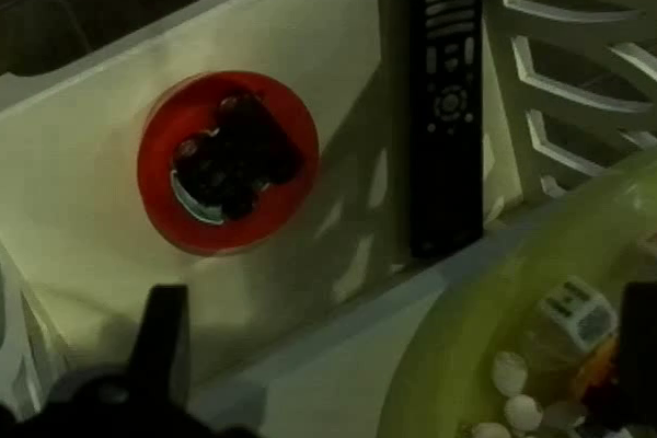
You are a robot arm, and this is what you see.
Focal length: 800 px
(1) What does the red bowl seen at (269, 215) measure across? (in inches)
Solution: 4.6 in
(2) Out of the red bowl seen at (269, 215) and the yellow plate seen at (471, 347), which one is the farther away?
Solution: the red bowl
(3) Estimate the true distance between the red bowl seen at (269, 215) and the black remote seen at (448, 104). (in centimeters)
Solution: 14.8 cm
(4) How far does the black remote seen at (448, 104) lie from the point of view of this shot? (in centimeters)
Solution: 55.1 cm
